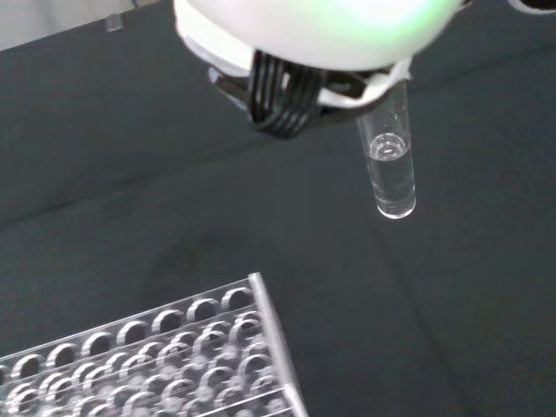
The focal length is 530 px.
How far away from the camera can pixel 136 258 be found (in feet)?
1.551

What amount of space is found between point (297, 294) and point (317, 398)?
84mm

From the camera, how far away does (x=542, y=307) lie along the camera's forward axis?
38.7 cm

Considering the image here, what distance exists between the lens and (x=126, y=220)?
502 mm

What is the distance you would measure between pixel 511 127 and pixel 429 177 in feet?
0.317

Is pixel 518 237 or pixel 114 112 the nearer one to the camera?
pixel 518 237

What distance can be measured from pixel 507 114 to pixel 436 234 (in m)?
0.157

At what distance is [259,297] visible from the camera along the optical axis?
35.0 centimetres

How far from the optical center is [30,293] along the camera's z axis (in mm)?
468

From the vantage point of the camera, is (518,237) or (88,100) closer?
(518,237)

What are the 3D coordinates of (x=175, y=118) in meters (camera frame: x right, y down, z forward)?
(-0.114, -0.100, 0.582)

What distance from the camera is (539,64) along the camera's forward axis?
1.780 ft

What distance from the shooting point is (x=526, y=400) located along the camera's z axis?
350 millimetres

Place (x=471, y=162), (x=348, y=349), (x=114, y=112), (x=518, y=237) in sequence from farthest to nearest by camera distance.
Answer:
(x=114, y=112)
(x=471, y=162)
(x=518, y=237)
(x=348, y=349)

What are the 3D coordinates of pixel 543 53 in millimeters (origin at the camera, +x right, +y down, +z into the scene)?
(270, -161, 551)

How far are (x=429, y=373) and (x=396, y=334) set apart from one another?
0.035 metres

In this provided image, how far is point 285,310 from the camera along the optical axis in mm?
418

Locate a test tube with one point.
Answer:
[390,166]
